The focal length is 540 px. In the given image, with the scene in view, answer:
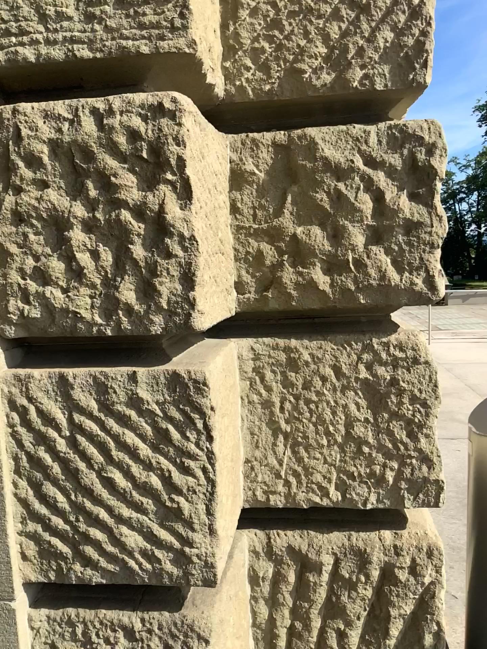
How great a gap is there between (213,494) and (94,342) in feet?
1.29

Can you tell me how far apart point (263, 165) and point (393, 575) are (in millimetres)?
1081

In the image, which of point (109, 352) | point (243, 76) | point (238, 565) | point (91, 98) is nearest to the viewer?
point (91, 98)

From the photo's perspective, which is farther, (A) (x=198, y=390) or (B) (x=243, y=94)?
(B) (x=243, y=94)

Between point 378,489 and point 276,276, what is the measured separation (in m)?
0.60

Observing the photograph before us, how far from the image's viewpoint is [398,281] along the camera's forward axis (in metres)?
1.31

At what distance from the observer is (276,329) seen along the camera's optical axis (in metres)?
1.41

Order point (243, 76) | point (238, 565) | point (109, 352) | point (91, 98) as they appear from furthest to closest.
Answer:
1. point (238, 565)
2. point (243, 76)
3. point (109, 352)
4. point (91, 98)

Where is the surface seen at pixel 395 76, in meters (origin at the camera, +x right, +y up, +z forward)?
(0.36, 0.56, 1.26)

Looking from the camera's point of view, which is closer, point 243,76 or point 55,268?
point 55,268

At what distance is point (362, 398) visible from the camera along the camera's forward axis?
1.36 meters

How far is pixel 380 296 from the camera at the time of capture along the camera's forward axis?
132 centimetres

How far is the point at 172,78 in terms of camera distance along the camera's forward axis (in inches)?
42.4

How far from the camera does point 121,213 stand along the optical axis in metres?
1.01

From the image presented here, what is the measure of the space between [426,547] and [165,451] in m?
0.79

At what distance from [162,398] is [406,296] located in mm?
650

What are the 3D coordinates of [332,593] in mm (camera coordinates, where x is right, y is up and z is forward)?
(232, -714, 1403)

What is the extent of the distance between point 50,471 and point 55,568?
204 mm

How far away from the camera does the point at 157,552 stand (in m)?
1.07

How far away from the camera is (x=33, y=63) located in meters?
1.02

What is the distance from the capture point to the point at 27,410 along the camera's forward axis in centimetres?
107

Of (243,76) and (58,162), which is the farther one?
(243,76)

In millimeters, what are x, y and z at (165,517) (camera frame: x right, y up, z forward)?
(-152, -392, 1062)
